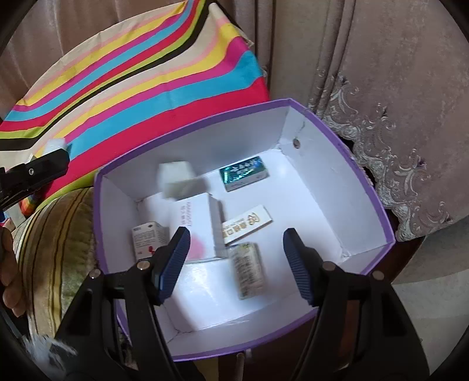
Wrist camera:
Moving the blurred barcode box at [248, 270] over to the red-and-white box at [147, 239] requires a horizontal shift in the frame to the left.
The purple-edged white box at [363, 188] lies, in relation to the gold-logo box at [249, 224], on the right side of it in the image.
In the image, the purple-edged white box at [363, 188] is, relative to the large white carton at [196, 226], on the right.
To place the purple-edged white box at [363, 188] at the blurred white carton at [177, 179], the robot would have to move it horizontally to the left in the image.
